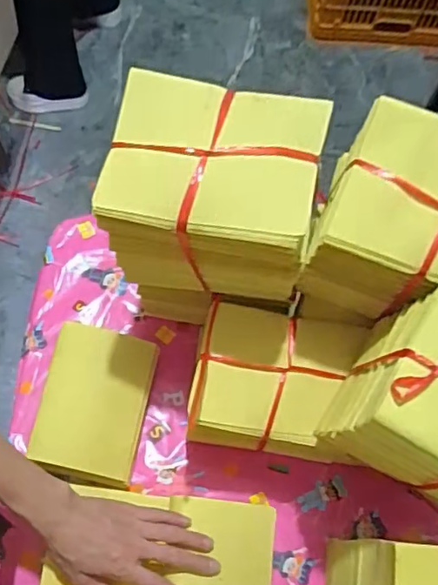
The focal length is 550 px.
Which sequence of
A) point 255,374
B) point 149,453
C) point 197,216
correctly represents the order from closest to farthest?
point 197,216, point 255,374, point 149,453

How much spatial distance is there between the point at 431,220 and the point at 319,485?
0.32m

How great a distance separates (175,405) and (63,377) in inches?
5.23

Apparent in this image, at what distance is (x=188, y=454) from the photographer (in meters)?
0.61

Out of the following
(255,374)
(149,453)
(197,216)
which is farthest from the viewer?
(149,453)

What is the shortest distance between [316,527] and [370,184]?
359mm

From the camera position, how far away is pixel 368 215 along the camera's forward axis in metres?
0.45

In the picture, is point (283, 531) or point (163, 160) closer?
point (163, 160)

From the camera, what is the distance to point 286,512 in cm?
59.0

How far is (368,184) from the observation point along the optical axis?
1.497 feet

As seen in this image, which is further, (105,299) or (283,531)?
(105,299)

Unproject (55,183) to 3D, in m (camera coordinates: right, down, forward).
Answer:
(-0.456, -0.280, 1.574)

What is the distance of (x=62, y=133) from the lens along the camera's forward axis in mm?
1640

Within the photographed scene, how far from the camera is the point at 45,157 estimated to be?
1.61m

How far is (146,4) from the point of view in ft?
5.99

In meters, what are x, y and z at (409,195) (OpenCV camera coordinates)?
(0.135, -0.062, 0.450)

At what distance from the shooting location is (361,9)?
1721 mm

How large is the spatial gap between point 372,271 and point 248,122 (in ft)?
0.48

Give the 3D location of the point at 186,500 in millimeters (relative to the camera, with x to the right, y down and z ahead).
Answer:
(-32, 207, 520)

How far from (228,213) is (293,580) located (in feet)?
1.28

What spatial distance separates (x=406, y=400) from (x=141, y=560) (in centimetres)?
27.1

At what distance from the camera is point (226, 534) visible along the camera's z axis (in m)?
0.51
